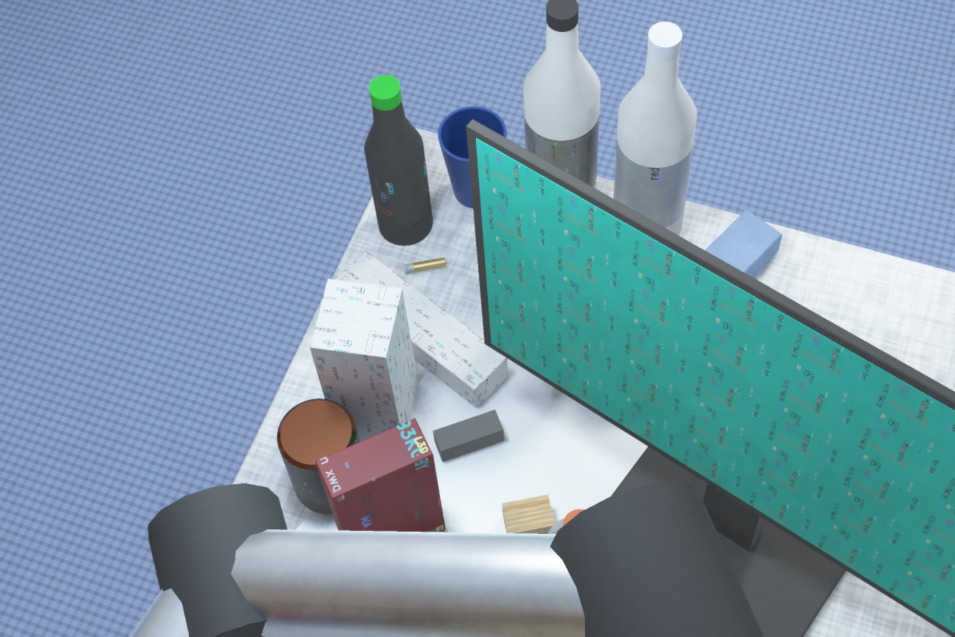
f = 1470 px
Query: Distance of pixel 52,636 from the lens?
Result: 2.19 meters
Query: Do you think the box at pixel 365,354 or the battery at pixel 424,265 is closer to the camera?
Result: the box
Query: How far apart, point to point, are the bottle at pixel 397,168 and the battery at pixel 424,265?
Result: 0.14 meters
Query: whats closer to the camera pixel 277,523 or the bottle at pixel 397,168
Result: pixel 277,523
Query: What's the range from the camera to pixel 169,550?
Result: 1.02 meters
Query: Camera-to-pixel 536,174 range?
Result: 1.09 meters
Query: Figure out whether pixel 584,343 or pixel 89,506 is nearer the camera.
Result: pixel 584,343
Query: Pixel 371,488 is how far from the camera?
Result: 1.27 meters
